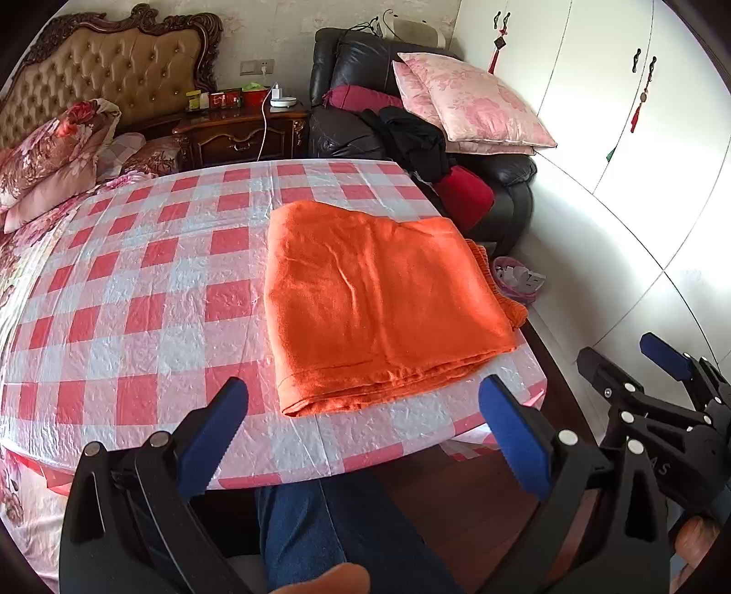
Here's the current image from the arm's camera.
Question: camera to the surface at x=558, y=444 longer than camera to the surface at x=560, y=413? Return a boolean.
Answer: False

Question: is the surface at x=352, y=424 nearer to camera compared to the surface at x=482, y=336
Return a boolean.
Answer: True

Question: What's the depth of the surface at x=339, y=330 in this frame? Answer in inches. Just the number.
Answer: 11.3

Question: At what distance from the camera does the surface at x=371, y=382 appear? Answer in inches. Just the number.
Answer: 10.1

